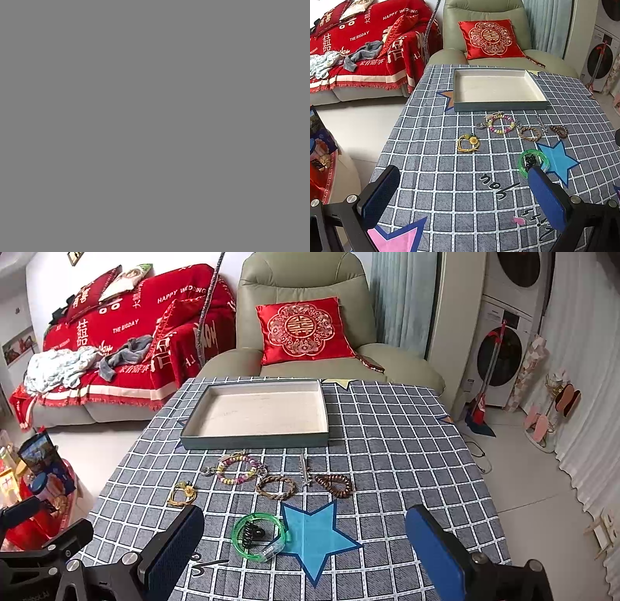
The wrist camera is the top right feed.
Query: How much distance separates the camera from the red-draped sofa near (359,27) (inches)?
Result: About 45.1 in.
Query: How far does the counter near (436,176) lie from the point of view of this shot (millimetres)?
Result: About 300 mm.
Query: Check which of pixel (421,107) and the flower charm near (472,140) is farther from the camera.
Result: Pixel (421,107).
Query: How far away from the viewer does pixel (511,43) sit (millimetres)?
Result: About 942 mm.
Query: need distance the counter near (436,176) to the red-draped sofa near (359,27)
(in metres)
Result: About 1.865 m.
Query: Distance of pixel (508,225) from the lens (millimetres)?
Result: About 226 mm.
